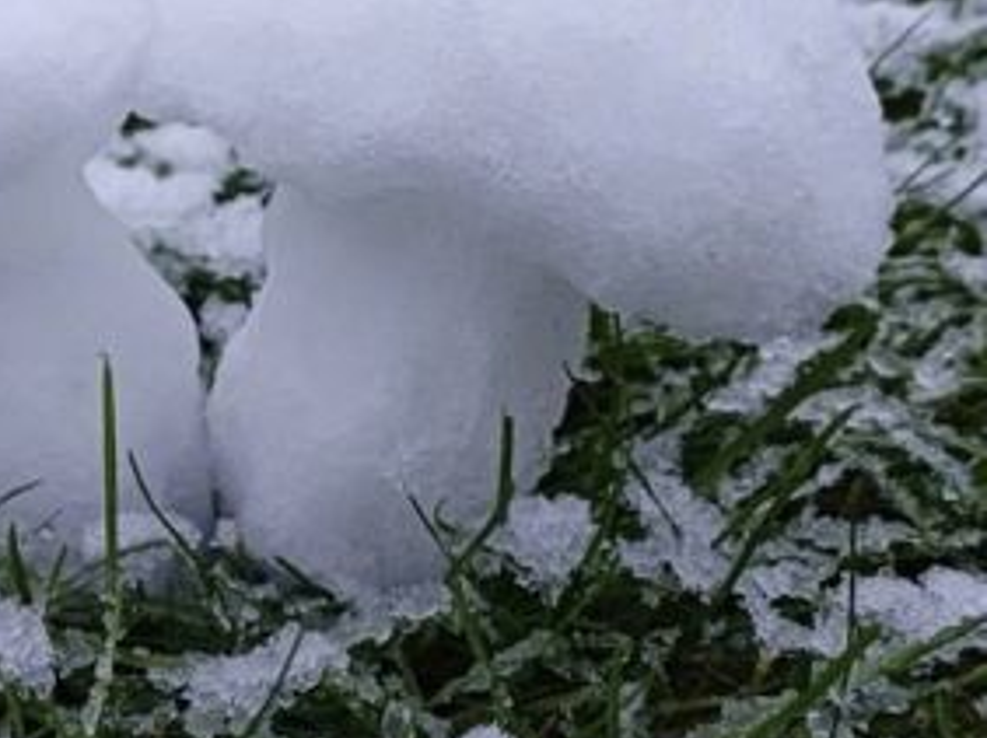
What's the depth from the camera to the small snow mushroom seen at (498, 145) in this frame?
Its depth is about 17.6 inches.

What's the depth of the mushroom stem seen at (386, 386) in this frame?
Its depth is about 19.8 inches.

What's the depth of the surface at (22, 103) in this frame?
Its depth is about 18.6 inches.

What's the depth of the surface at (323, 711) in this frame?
Its depth is about 19.3 inches.

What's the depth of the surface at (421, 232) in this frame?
Its depth is about 19.2 inches.

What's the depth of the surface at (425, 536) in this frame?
Its depth is about 20.4 inches.

